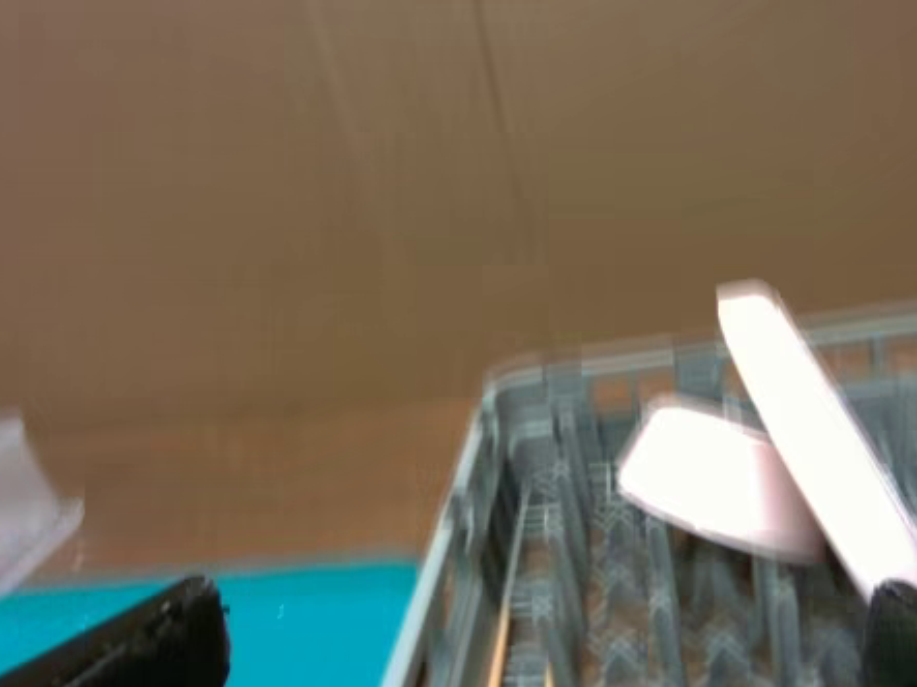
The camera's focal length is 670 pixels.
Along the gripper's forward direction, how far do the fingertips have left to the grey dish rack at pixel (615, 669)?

0.181 m more.

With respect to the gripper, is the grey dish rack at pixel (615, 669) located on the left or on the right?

Right.

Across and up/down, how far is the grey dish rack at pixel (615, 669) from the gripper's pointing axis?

Go 0.037 m to the right and 0.215 m down.

